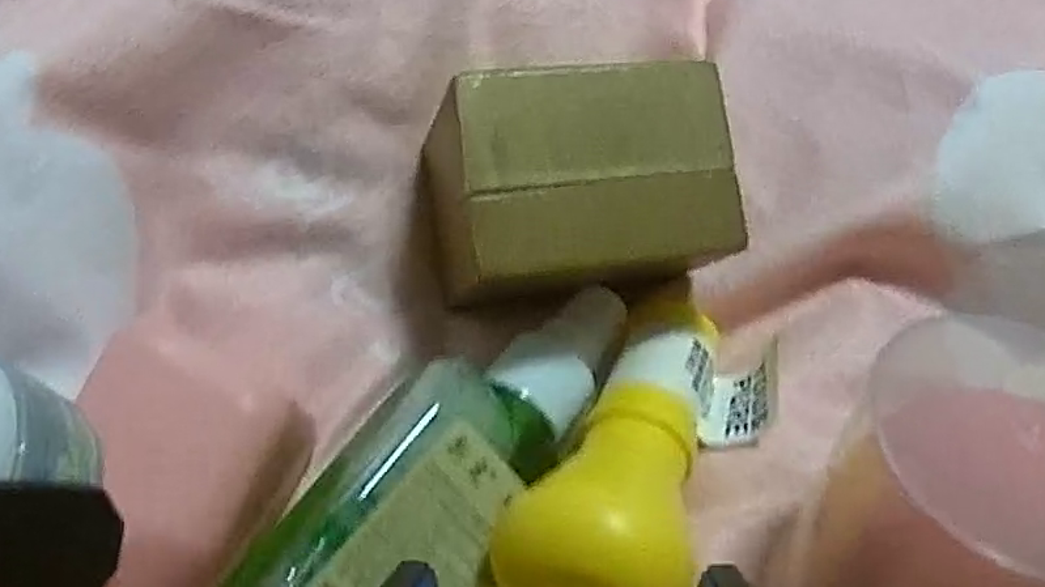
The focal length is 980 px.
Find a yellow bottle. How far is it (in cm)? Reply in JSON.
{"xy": [589, 556], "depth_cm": 17.1}
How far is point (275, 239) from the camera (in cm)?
21.8
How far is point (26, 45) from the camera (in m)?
0.185
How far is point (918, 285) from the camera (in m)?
0.229
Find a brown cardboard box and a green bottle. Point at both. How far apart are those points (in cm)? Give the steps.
Brown cardboard box: at (597, 171), depth ≈ 19.4 cm
Green bottle: at (538, 385), depth ≈ 20.9 cm
Difference in the image plane ≈ 4.5 cm
Depth difference = 20.9 − 19.4 = 1.5 cm
Total distance = √(difference in the image plane² + depth difference²) = √(4.5² + 1.5²) = 4.7 cm
